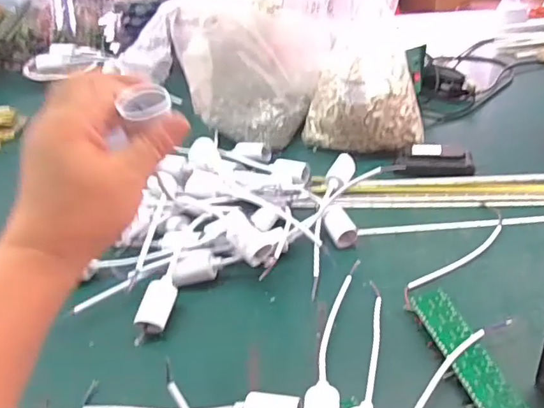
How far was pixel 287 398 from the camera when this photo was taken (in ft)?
1.321

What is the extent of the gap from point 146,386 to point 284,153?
373mm

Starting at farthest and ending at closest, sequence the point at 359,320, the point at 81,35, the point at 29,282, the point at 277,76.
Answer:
the point at 81,35
the point at 277,76
the point at 359,320
the point at 29,282

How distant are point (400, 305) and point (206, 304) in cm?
20.2

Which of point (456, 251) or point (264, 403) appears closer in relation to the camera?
point (264, 403)

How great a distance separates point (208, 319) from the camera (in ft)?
1.743

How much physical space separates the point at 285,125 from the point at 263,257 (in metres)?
0.272

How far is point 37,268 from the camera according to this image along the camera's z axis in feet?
0.976

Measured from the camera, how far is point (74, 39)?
3.530 feet

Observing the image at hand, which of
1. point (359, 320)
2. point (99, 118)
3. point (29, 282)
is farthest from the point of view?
point (359, 320)

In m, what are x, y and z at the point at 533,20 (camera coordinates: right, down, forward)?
(0.578, -0.410, 1.034)

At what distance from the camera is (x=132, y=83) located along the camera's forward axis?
1.163 ft

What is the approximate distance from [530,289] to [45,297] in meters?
0.425

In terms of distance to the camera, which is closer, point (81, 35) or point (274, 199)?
point (274, 199)

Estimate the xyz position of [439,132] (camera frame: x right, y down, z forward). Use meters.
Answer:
(0.263, -0.113, 0.755)

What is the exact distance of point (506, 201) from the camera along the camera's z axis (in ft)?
1.904

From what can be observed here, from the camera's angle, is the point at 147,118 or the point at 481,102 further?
the point at 481,102

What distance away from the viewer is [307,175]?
0.671 m

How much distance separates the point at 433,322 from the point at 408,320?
0.105 feet

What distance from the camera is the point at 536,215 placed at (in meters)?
0.558

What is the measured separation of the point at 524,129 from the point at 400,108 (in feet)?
0.732

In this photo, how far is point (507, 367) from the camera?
0.412 m

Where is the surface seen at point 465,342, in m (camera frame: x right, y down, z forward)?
(0.174, 0.124, 0.423)
